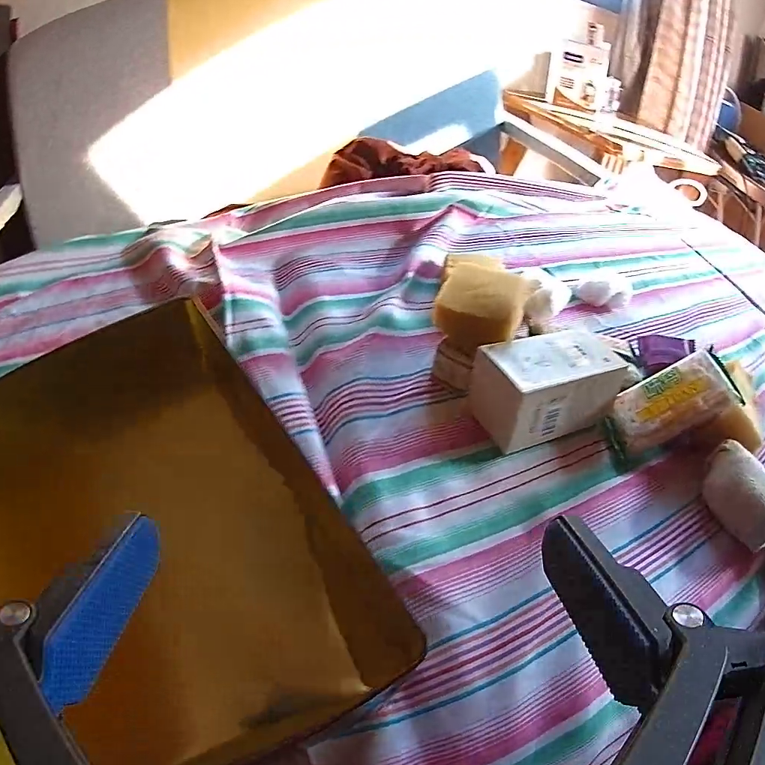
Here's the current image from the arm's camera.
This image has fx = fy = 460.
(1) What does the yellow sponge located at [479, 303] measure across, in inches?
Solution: About 2.3 inches across.
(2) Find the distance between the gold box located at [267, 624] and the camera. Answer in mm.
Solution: It's 212 millimetres away.
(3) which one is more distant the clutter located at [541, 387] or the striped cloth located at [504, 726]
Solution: The clutter sits farther back.
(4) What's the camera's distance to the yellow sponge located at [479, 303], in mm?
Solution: The depth is 295 millimetres.
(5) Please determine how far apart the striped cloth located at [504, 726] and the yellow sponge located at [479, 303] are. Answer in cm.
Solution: ~25.3 centimetres
